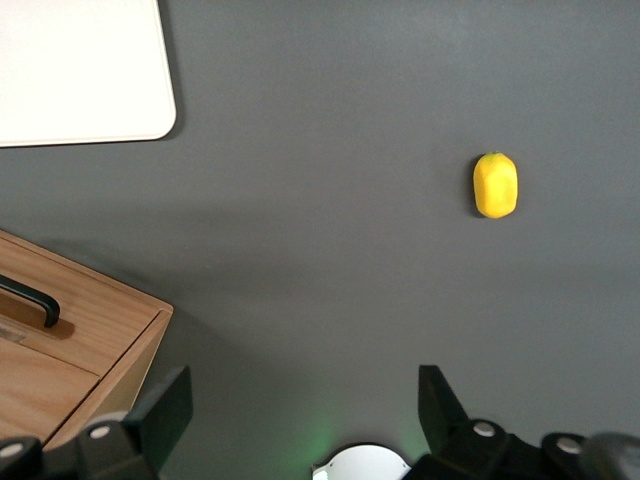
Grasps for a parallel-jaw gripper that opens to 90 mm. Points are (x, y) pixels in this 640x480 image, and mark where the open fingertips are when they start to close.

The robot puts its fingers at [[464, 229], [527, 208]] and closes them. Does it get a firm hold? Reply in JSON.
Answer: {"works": false, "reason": "slips"}

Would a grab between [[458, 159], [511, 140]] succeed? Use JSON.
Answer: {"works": false, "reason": "slips"}

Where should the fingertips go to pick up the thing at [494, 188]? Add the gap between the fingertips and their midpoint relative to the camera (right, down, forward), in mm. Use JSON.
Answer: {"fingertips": [[455, 188], [525, 179]], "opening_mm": 88, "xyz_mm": [209, -71, 485]}

